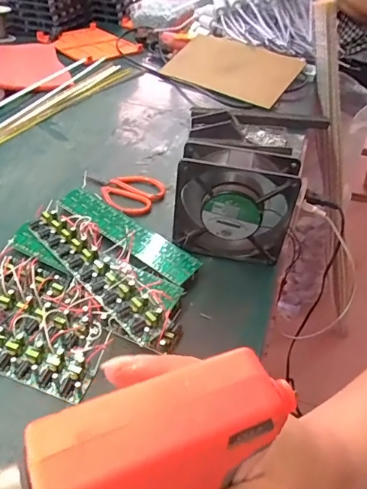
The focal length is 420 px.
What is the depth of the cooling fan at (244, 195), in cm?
46.5
